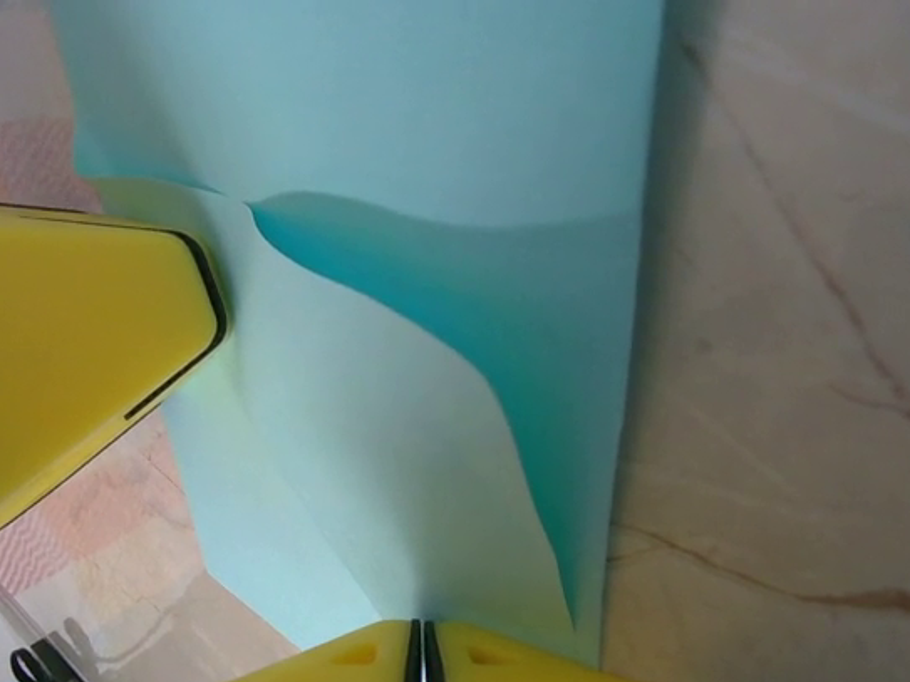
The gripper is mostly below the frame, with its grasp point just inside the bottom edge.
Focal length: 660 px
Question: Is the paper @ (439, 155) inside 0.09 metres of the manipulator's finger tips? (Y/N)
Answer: Y

